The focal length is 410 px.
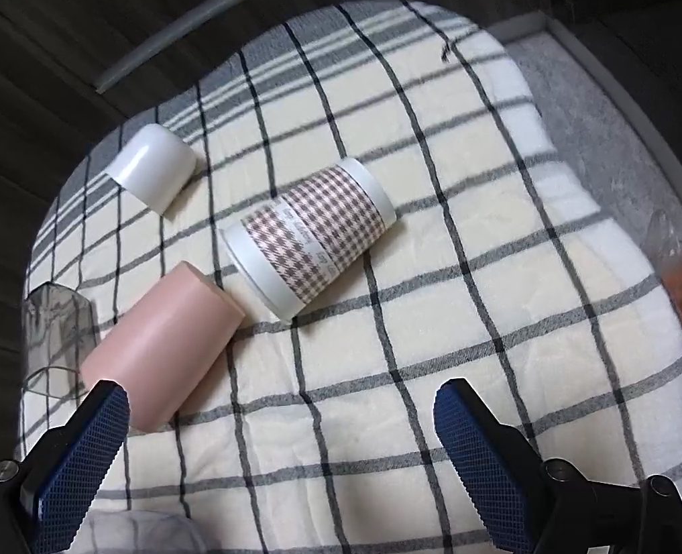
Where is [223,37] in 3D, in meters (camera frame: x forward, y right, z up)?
(0.676, -0.211, 0.462)

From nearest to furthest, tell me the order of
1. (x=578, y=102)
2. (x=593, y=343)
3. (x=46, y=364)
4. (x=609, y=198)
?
1. (x=593, y=343)
2. (x=46, y=364)
3. (x=609, y=198)
4. (x=578, y=102)

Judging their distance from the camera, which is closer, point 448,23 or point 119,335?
point 119,335

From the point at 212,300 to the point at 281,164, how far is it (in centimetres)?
13.6

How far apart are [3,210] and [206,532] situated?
95.1cm

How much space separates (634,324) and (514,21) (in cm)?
88.4

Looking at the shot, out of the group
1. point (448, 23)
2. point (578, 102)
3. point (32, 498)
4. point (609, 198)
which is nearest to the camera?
point (32, 498)

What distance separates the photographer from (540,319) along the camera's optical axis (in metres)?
0.213

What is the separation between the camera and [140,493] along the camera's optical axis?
25.6cm

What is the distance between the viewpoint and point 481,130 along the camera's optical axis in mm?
267

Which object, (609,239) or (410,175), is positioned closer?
(609,239)

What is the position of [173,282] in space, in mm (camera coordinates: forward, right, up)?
(240, -103, -3)

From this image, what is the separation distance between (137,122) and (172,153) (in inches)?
7.14

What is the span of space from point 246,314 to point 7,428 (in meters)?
0.734

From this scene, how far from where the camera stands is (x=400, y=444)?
21.7cm

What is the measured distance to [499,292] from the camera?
22.7cm

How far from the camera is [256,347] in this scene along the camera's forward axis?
0.271 m

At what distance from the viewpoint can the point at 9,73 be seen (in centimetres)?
54.8

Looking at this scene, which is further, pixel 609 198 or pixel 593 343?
pixel 609 198

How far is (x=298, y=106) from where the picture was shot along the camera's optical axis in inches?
13.25

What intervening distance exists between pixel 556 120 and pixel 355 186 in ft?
2.468

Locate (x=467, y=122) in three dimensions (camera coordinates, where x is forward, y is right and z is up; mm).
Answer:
(273, 93, 109)

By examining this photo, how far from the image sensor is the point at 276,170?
320 millimetres
